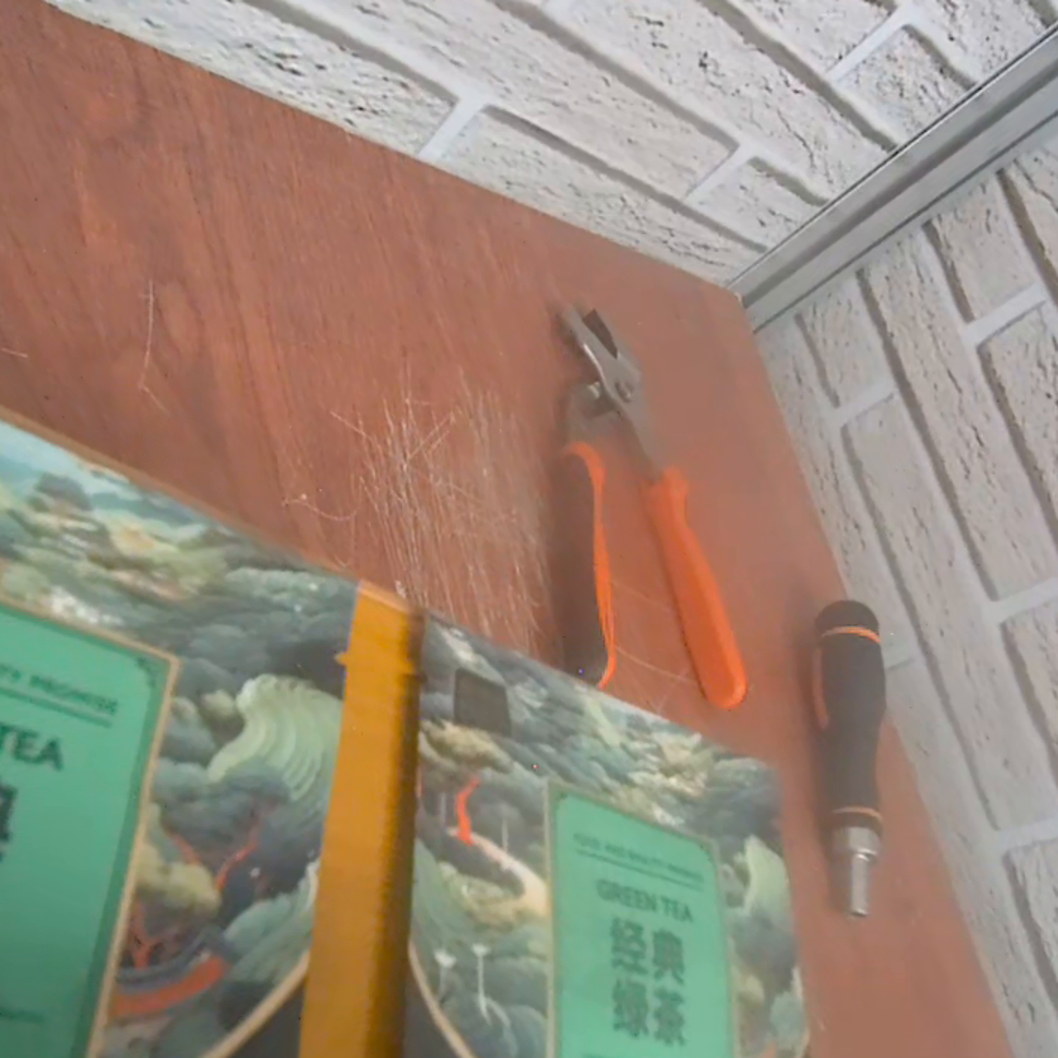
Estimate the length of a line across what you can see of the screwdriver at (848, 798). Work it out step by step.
Physical size ≈ 14.6 cm
Opposite edges: (848, 601), (848, 911)
Size in pixels = 911 − 601 = 310 px
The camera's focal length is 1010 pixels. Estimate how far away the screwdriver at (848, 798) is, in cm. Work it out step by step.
Depth = focal length × physical size / size in pixels = 1010 × 14.6 / 310 = 47.6 cm
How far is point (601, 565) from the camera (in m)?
0.396
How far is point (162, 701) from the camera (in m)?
0.105
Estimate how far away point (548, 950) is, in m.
0.133
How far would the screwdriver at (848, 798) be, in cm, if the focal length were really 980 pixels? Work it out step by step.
Depth = focal length × physical size / size in pixels = 980 × 14.6 / 310 = 46.2 cm
